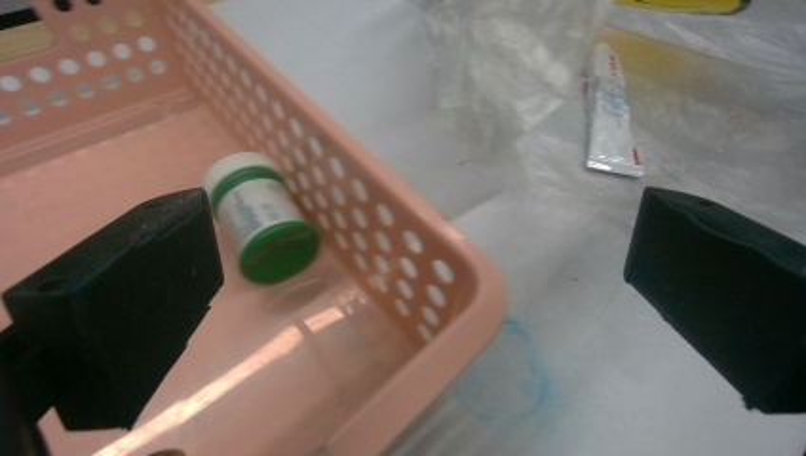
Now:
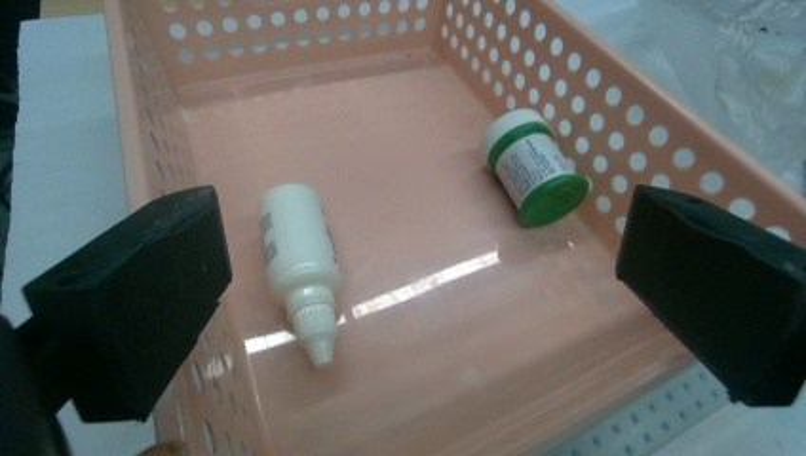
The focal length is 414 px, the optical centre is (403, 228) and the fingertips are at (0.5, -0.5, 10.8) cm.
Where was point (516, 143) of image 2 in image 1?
[227, 197]
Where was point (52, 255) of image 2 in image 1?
out of view
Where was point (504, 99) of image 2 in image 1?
[246, 137]
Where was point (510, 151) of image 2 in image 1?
[223, 204]
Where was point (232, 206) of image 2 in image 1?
out of view
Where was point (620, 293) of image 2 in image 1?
[378, 334]
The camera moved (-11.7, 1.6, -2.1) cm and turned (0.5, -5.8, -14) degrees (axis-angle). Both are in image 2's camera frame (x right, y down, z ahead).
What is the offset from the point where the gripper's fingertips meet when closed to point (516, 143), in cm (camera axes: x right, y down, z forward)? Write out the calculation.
Match in image 1: (227, 197)
Lens distortion: small
With the camera's turn undone = (227, 197) rotated by (-0.5, 5.8, 14) degrees = (286, 166)
Parallax in x = 286 - 516 = -230 px
Pixels from centre = 286 - 403 = -117 px
Depth = (focal length * move right - pixels from centre * move ahead) / parallax = (414 * (-11.7) - (-117) * (-2.1)) / (-230) = (-4843.8 - 245.7) / (-230) = -5089.5 / (-230) = 22.1 cm
Right of the camera = (x - centre x) * depth / focal length = (516 - 403) * 22.1 / 414 = 6.0 cm
Down from the camera = (y - centre y) * depth / focal length = (143 - 228) * 22.1 / 414 = -4.5 cm
From the fingertips = (right, down, depth) - fingertips = (6.0, -4.5, 22.1) - (0.5, -0.5, 10.8) = (5.5, -4.0, 11.3) cm
Between the fingers? no
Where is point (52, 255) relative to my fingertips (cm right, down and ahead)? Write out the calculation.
Match in image 1: out of view, so can't triangulate
Depth: about 19.2 cm
Right of the camera: about -16.5 cm
Down from the camera: about 1.3 cm
From the fingertips = (right, down, depth) - fingertips = (-16.5, 1.3, 19.2) - (0.5, -0.5, 10.8) = (-17.0, 1.8, 8.4) cm
Between the fingers? no
